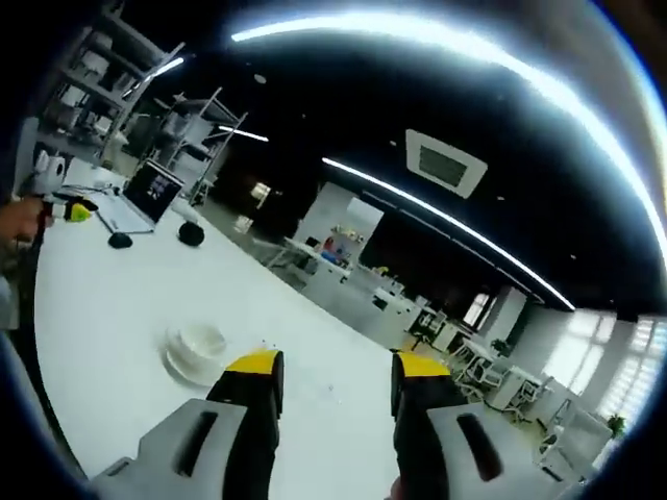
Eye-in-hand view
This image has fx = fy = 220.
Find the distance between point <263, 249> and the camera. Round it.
Approximately 343 cm.
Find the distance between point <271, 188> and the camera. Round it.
Approximately 523 cm.
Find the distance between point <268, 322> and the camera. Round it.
Approximately 68 cm.
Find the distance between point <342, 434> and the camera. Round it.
Approximately 35 cm.
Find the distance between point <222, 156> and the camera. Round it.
Approximately 493 cm.
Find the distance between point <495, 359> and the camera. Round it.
Approximately 246 cm.
